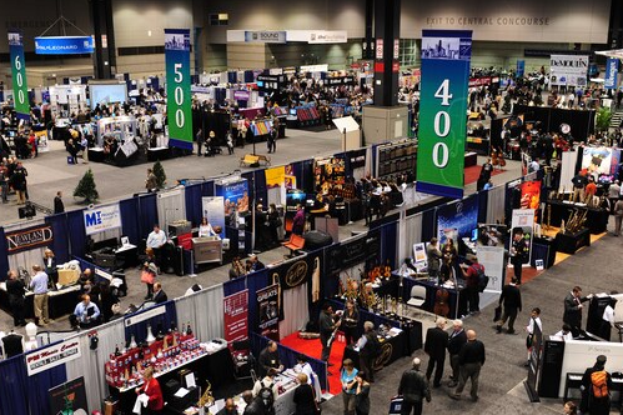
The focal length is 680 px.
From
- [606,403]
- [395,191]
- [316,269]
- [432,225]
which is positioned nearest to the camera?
[606,403]

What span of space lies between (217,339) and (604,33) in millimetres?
44642

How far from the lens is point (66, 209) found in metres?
23.3

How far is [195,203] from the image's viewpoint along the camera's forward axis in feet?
66.1

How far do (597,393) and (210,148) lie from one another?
80.2ft

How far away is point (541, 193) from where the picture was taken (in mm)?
23440

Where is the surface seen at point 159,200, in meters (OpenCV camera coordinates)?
(-4.35, -0.19, 19.28)

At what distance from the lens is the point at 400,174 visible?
27402mm

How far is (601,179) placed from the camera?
25.3m

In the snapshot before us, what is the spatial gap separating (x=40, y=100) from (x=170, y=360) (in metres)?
37.1

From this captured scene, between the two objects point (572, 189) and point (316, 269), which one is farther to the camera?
point (572, 189)

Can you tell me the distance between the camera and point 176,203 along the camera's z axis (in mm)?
19706

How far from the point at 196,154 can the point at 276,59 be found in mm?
30383

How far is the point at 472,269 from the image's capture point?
15.5m

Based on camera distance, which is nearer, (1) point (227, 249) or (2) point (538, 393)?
(2) point (538, 393)

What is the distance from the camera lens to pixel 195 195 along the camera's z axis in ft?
65.8

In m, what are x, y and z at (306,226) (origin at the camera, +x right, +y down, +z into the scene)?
(-0.16, 0.60, 21.02)

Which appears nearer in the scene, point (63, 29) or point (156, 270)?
point (156, 270)

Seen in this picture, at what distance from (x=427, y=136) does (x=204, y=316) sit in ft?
19.0

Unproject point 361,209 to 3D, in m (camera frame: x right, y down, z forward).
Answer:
(1.72, 0.07, 23.35)

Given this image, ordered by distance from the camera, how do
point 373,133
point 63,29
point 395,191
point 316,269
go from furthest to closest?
point 63,29 > point 373,133 > point 395,191 > point 316,269

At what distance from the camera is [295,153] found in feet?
110

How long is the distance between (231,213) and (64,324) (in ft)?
20.7
